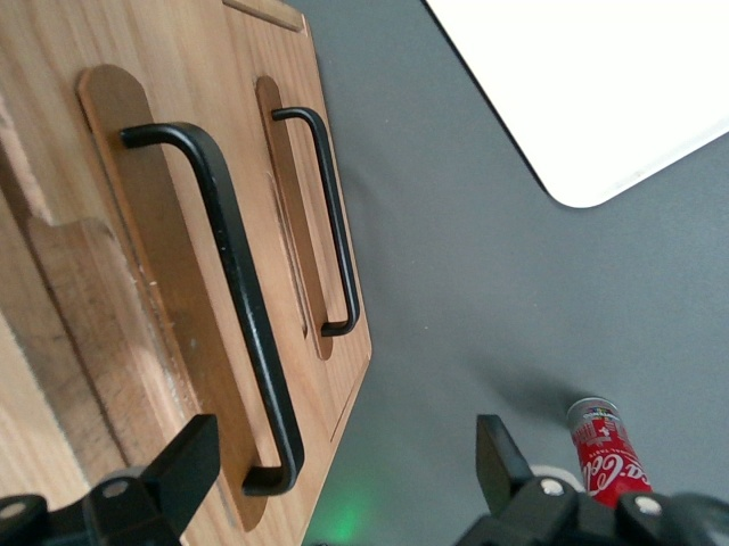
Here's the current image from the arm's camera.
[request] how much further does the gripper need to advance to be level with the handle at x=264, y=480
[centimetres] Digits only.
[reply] 4.5
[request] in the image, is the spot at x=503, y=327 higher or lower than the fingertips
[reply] higher
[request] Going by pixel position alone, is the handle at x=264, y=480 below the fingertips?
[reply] yes
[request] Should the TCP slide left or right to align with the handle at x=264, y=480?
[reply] left
